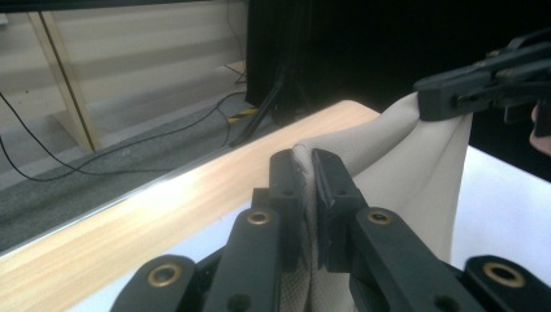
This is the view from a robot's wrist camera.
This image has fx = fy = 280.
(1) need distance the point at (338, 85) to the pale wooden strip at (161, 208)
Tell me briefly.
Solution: About 116.8 cm apart.
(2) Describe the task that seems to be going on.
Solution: Two grippers seem to be holding up a pale cloth over a table, perhaps to spread or fold it.
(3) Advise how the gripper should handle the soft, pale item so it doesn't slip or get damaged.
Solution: Keep a firm but gentle pinch on the gathered fabric and move it slowly so it doesn't slip or snag.
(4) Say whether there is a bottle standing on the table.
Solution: No, there is no bottle on the table.
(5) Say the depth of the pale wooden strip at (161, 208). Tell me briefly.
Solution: Maybe 32.7 cm.
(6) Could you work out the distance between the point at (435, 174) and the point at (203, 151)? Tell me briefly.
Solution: About 134.4 cm.
